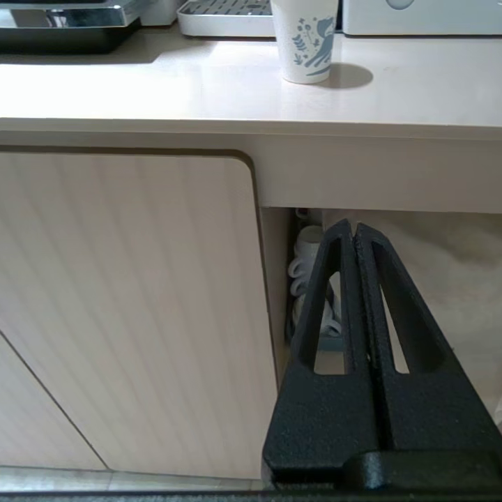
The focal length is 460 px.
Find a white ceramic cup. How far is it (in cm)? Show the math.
Pixel: (296, 25)
Edge pixels: (277, 41), (332, 41)
Apparent size = 332 - 277 = 55 px
True size ≈ 5.7 cm
Distance = focal length · true size / apparent size = 460 · 5.7 / 55 = 47.7 cm
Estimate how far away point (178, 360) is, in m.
0.688
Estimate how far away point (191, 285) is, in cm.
57.1
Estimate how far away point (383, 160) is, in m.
0.451
